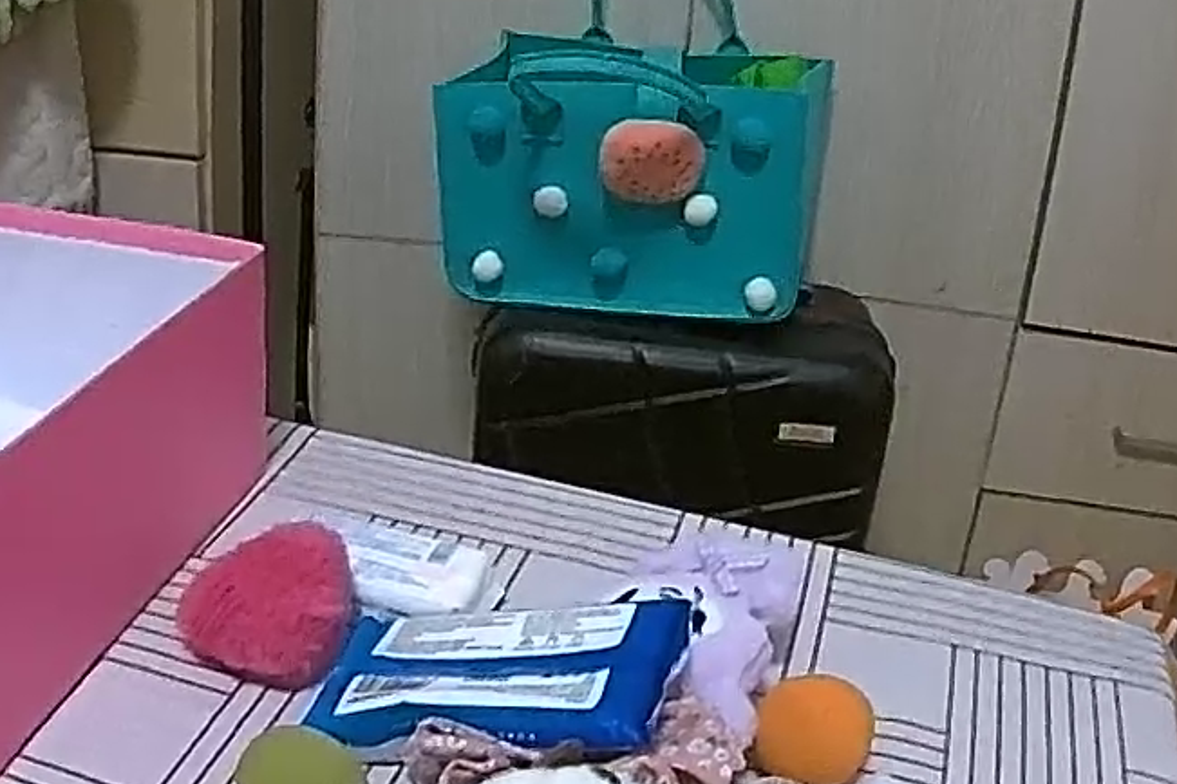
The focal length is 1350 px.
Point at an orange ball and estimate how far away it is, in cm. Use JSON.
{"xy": [810, 730], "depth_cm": 43.2}
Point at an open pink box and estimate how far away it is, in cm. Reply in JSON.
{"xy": [2, 654], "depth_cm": 40.3}
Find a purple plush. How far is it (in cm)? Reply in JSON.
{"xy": [725, 609], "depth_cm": 47.0}
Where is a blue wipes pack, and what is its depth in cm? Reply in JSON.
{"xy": [508, 676], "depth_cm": 43.0}
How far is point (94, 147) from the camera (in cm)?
138.4
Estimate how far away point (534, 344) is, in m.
1.075
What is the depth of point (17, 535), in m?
0.397
